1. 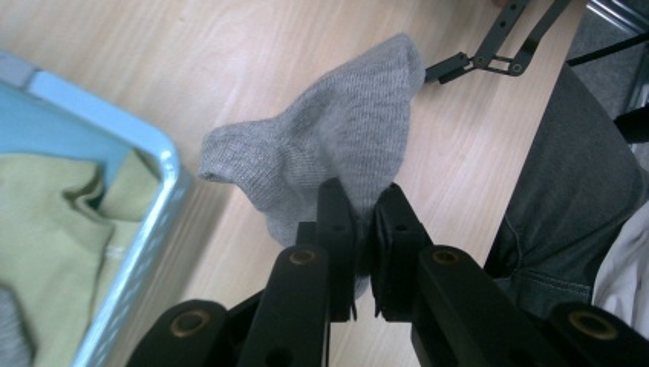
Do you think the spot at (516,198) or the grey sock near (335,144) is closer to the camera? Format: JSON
{"value": "grey sock near (335,144)"}
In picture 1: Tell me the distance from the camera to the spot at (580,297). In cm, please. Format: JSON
{"value_cm": 37.1}
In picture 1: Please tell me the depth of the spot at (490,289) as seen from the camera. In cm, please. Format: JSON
{"value_cm": 6.1}
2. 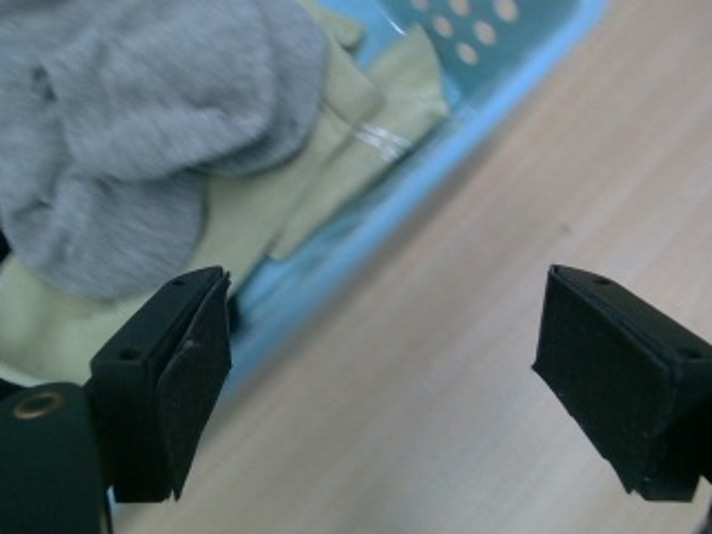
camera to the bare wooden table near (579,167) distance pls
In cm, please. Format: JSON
{"value_cm": 23.6}
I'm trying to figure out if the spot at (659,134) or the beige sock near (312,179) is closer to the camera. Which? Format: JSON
{"value": "beige sock near (312,179)"}
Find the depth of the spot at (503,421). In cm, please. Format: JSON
{"value_cm": 22.4}
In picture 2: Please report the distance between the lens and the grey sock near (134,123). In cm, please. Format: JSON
{"value_cm": 16.5}
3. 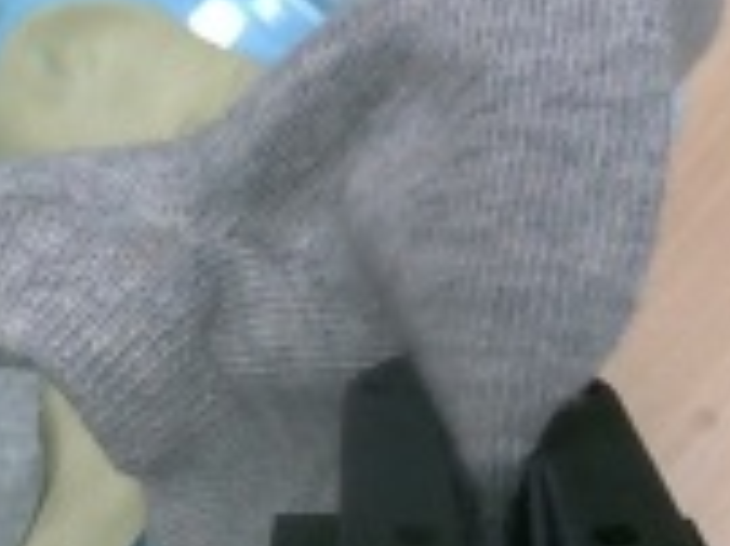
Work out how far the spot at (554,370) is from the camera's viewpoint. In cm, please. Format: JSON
{"value_cm": 9.7}
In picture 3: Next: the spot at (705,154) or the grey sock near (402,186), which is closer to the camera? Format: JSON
{"value": "grey sock near (402,186)"}
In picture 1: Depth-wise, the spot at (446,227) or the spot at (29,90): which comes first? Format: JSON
{"value": "spot at (29,90)"}
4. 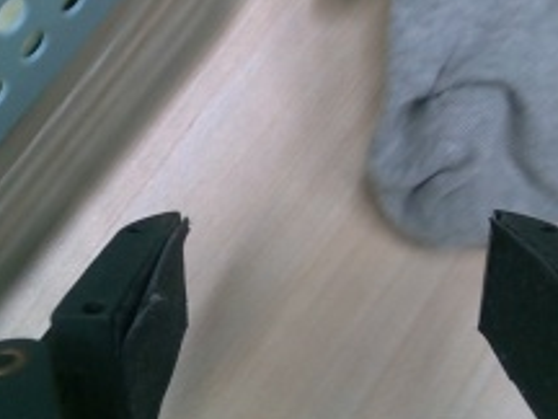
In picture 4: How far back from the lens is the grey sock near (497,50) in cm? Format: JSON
{"value_cm": 14.2}
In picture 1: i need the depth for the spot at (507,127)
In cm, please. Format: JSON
{"value_cm": 27.2}
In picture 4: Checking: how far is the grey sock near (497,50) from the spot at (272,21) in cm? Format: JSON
{"value_cm": 6.3}
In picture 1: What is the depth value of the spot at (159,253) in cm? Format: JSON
{"value_cm": 21.5}
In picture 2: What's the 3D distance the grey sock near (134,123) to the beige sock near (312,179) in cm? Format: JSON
{"value_cm": 6.6}
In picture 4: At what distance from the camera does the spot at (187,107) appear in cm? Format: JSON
{"value_cm": 15.8}
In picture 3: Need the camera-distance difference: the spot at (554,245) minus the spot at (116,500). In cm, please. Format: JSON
{"value_cm": -16.0}
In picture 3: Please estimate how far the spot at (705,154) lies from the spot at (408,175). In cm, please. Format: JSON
{"value_cm": 22.1}
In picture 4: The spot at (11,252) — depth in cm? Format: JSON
{"value_cm": 14.7}
